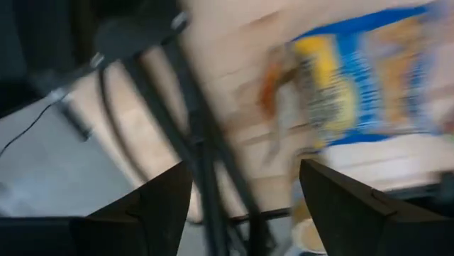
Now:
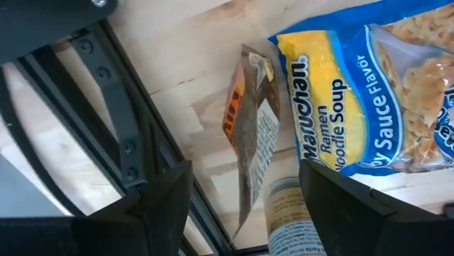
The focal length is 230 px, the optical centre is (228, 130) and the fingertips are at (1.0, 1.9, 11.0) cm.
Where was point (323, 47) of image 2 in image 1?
[324, 46]
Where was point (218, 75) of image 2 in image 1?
[252, 69]
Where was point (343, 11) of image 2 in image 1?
[344, 22]
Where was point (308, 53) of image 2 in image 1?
[313, 52]
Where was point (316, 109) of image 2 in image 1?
[318, 91]
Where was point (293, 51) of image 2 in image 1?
[302, 51]
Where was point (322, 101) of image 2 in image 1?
[322, 85]
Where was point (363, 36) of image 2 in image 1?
[354, 37]
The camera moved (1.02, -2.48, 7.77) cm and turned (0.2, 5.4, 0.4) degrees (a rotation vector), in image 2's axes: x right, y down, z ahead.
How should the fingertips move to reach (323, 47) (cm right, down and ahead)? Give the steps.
Same point in image 1: (324, 46)
Lens distortion: small
With the camera's turn undone = (324, 46) rotated by (-0.2, -5.4, -0.4) degrees = (299, 49)
Parallax in x = 299 - 323 = -24 px
Pixels from centre = 299 - 228 = 71 px
Depth = (focal length * move right - pixels from centre * move ahead) / parallax = (230 * 1.02 - 71 * 7.77) / (-24) = (234.6 - 551.67) / (-24) = -317.07 / (-24) = 13.2 cm
Right of the camera = (x - centre x) * depth / focal length = (323 - 228) * 13.2 / 230 = 5.5 cm
Down from the camera = (y - centre y) * depth / focal length = (47 - 130) * 13.2 / 230 = -4.8 cm
From the fingertips = (right, down, depth) - fingertips = (5.5, -4.8, 13.2) - (1.0, 1.9, 11.0) = (4.5, -6.7, 2.2) cm
Is that point where the fingertips would close? no
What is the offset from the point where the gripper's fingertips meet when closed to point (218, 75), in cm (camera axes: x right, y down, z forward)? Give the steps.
Same point in image 1: (252, 69)
Lens distortion: small
With the camera's turn undone = (252, 69) rotated by (-0.2, -5.4, -0.4) degrees = (230, 70)
Parallax in x = 230 - 218 = 12 px
Pixels from centre = 230 - 228 = 2 px
Depth = (focal length * move right - pixels from centre * move ahead) / parallax = (230 * 1.02 - 2 * 7.77) / 12 = (234.6 - 15.54) / 12 = 219.06 / 12 = 18.3 cm
Right of the camera = (x - centre x) * depth / focal length = (218 - 228) * 18.3 / 230 = -0.8 cm
Down from the camera = (y - centre y) * depth / focal length = (75 - 130) * 18.3 / 230 = -4.4 cm
From the fingertips = (right, down, depth) - fingertips = (-0.8, -4.4, 18.3) - (1.0, 1.9, 11.0) = (-1.8, -6.3, 7.3) cm
Is that point where the fingertips would close? no
